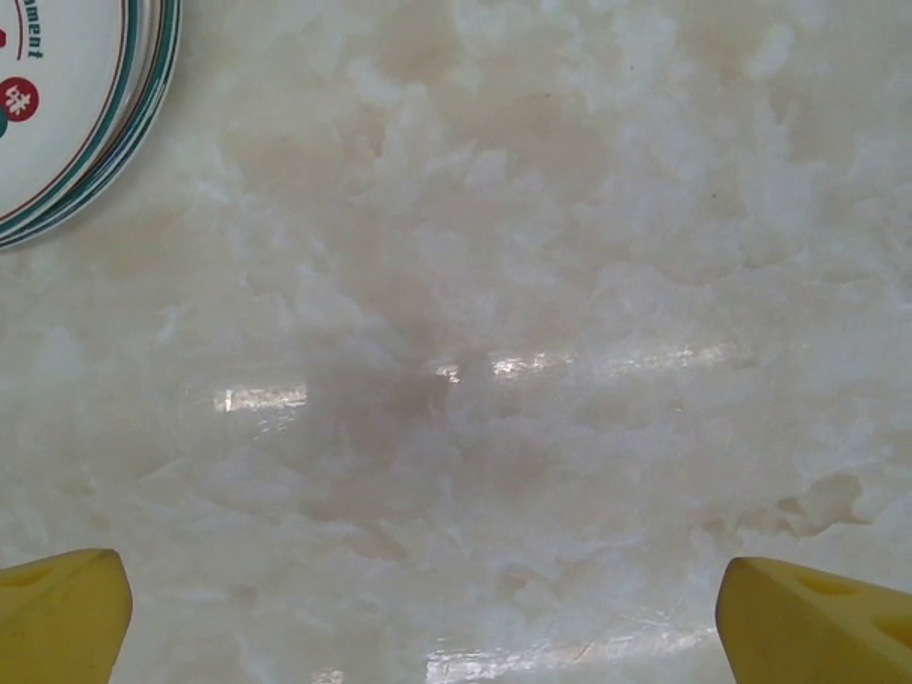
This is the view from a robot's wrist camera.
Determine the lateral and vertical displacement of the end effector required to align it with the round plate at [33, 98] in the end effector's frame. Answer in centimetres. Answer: Left: 14.6 cm, up: 6.6 cm
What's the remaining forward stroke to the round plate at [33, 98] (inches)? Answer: About 6.7 in
